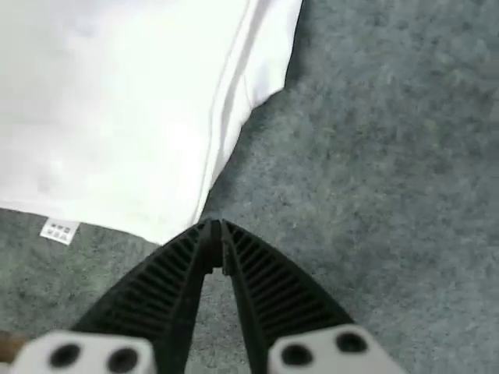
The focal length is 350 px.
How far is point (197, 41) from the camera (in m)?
0.16
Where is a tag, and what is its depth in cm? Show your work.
Position in the image: (59, 230)
Endpoints: (45, 224), (74, 234)
Size in pixels = sqrt((74 - 45)^2 + (234 - 224)^2) = 31 px
Real size ≈ 1.6 cm
Distance from the camera = focal length * real size / size in pixels = 350 * 1.6 / 31 = 18.1 cm
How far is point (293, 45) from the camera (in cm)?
16.9
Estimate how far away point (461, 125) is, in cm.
18.9
